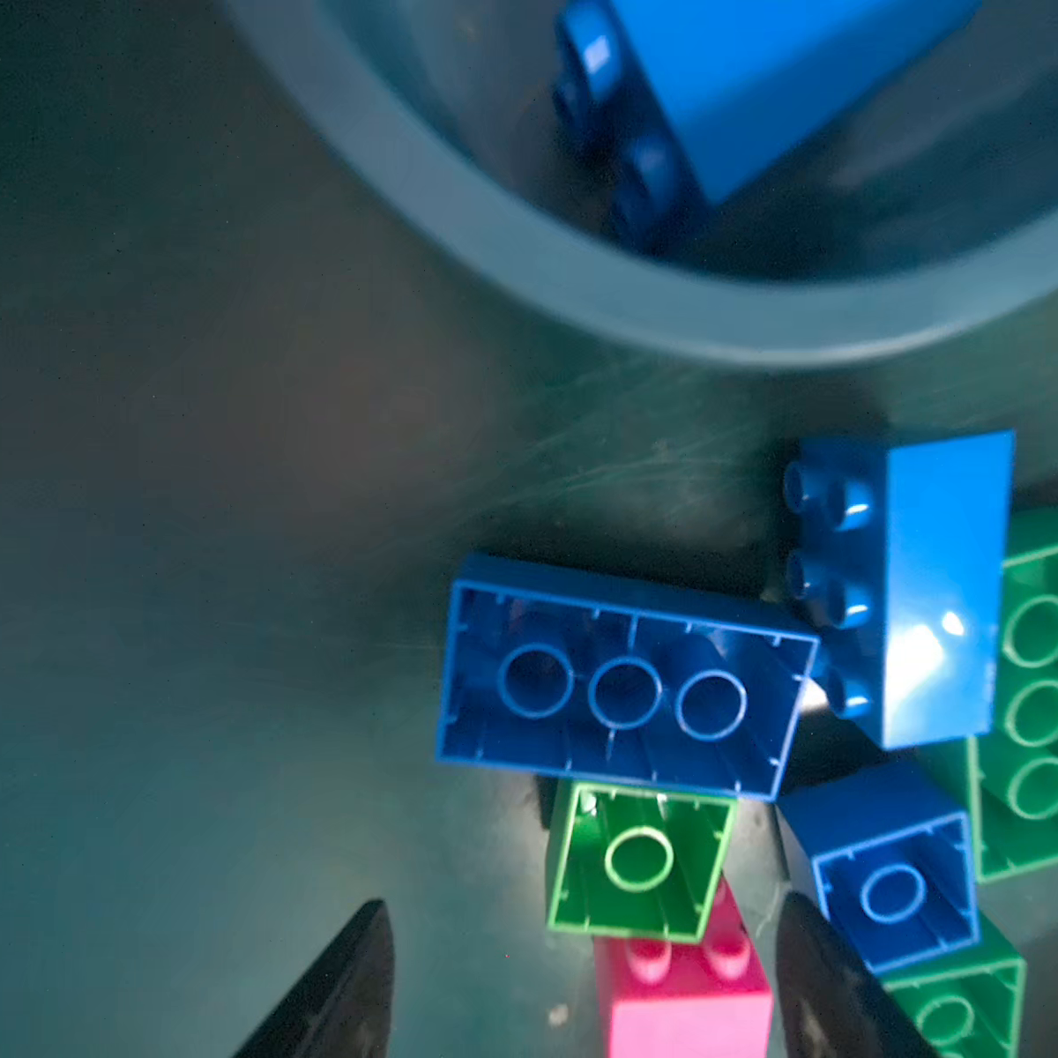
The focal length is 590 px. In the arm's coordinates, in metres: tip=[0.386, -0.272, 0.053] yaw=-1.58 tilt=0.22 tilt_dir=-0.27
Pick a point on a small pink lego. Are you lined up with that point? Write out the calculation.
Small pink lego: at (685, 997)
Where the gripper would land: (575, 824)
Error right in the picture ≈ 0.021 m
Error up in the picture ≈ -0.031 m
Picture right, in the arm's axes = (cos(yaw), sin(yaw)) = (cos(-1.58), sin(-1.58)) = (-0.009, -1.000)
Picture up, in the arm's axes = (-sin(yaw), cos(yaw)) = (1.000, -0.009)
Move = error right × picture right + error up × picture up = 0.021 × (-0.009, -1.000) + (-0.031) × (1.000, -0.009) = (-0.031, -0.021) m
Goal = tip + move = (0.386, -0.272) + (-0.031, -0.021) = (0.355, -0.293) m
Distance to move = √((-0.031)² + (-0.021)²) = 0.037 m
Lined up (within 0.02 m)? 0.037 ≥ 0.02, so no
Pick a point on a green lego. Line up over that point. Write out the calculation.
Green lego: at (637, 846)
Where the gripper would land: (575, 824)
Error right in the picture ≈ 0.013 m
Error up in the picture ≈ -0.008 m
Picture right, in the arm's axes = (cos(yaw), sin(yaw)) = (cos(-1.58), sin(-1.58)) = (-0.009, -1.000)
Picture up, in the arm's axes = (-sin(yaw), cos(yaw)) = (1.000, -0.009)
Move = error right × picture right + error up × picture up = 0.013 × (-0.009, -1.000) + (-0.008) × (1.000, -0.009) = (-0.008, -0.013) m
Goal = tip + move = (0.386, -0.272) + (-0.008, -0.013) = (0.378, -0.285) m
Distance to move = √((-0.008)² + (-0.013)²) = 0.015 m
Lined up already (within 0.02 m)? 0.015 < 0.02, so yes
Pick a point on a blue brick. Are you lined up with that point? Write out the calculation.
Blue brick: at (608, 677)
Where the gripper would land: (575, 824)
Error right in the picture ≈ 0.007 m
Error up in the picture ≈ 0.025 m
Picture right, in the arm's axes = (cos(yaw), sin(yaw)) = (cos(-1.58), sin(-1.58)) = (-0.009, -1.000)
Picture up, in the arm's axes = (-sin(yaw), cos(yaw)) = (1.000, -0.009)
Move = error right × picture right + error up × picture up = 0.007 × (-0.009, -1.000) + 0.025 × (1.000, -0.009) = (0.025, -0.007) m
Goal = tip + move = (0.386, -0.272) + (0.025, -0.007) = (0.411, -0.279) m
Distance to move = √(0.025² + (-0.007)²) = 0.026 m
Lined up (within 0.02 m)? 0.026 ≥ 0.02, so no
